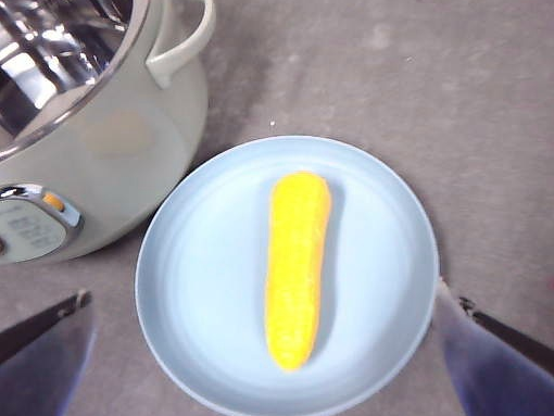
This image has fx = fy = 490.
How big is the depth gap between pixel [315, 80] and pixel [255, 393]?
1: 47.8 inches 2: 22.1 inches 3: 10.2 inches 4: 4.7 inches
4: 4.7 inches

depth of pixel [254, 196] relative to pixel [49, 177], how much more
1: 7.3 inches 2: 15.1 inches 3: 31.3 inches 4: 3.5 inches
4: 3.5 inches

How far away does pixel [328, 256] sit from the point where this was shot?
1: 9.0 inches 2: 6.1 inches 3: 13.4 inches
3: 13.4 inches

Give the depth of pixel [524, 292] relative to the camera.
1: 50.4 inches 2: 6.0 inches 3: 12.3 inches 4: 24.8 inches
3: 12.3 inches

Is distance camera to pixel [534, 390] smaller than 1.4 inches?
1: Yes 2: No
2: No

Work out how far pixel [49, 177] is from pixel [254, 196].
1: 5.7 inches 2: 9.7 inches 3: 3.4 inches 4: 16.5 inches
1: 5.7 inches

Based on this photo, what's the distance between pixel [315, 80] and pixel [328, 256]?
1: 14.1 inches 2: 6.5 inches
2: 6.5 inches

